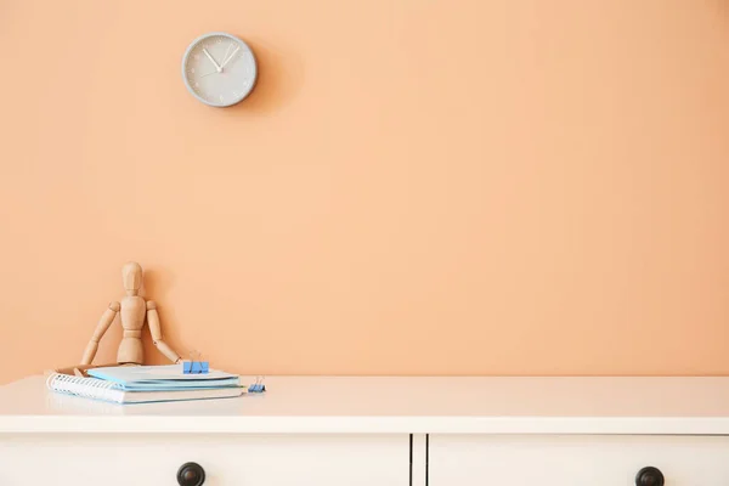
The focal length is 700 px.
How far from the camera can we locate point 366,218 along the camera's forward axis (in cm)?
169

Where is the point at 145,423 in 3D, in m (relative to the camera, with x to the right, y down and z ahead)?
(-0.34, 0.28, 1.08)

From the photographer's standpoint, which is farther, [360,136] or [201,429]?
[360,136]

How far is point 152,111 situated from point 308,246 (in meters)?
0.50

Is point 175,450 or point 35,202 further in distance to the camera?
point 35,202

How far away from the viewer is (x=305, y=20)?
5.63 feet

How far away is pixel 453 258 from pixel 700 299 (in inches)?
23.3

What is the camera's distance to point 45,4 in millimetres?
1714

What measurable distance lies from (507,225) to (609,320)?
33cm

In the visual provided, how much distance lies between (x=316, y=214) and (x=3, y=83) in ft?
2.71

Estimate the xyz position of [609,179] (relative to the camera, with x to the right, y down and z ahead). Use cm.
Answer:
(59, -15, 169)

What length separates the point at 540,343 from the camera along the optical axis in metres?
1.67

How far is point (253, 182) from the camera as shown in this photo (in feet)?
5.55

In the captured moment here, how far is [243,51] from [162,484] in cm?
101

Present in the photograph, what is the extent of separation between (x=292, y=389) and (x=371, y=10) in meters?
0.93

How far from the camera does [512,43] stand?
1707mm

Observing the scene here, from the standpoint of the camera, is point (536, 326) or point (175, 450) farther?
point (536, 326)

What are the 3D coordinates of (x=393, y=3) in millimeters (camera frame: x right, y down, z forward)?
(70, -585, 1715)

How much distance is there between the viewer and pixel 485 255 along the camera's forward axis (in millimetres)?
1682

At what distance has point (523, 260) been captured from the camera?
66.1 inches

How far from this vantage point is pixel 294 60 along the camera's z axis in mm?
1711
